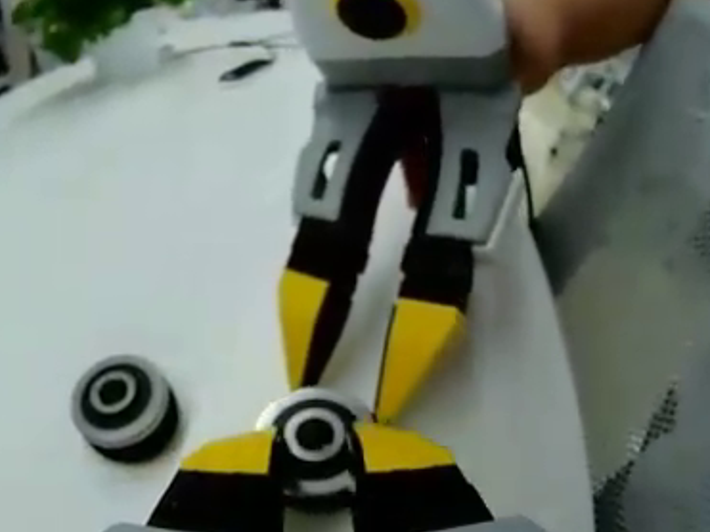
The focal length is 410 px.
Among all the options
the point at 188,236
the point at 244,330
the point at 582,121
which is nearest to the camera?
the point at 244,330

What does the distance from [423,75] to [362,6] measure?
0.126ft

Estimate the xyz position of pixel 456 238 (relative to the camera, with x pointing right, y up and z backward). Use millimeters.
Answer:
(34, 9, -133)

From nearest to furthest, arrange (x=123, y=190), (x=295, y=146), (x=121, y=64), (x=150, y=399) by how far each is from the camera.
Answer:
(x=150, y=399)
(x=123, y=190)
(x=295, y=146)
(x=121, y=64)

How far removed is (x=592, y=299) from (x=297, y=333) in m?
0.18

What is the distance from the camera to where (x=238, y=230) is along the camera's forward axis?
24.4cm

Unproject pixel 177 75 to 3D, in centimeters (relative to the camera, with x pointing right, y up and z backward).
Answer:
(-29.8, 32.4, -59.0)

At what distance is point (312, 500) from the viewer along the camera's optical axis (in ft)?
0.39

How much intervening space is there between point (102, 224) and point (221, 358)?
16.0 centimetres

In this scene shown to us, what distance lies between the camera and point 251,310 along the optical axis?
0.19m

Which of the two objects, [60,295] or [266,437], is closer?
[266,437]

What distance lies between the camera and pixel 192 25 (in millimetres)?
1182

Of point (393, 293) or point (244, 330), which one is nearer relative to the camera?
point (244, 330)

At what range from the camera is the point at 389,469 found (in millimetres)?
84

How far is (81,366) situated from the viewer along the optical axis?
15.8cm

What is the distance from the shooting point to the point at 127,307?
0.623 ft

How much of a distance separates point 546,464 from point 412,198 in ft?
0.47

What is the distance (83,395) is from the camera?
127mm

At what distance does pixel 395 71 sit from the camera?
0.14 m

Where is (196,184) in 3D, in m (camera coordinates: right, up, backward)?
(-0.120, 0.062, -0.289)

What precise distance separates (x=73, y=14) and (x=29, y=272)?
0.56 metres

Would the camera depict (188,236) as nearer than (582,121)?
Yes
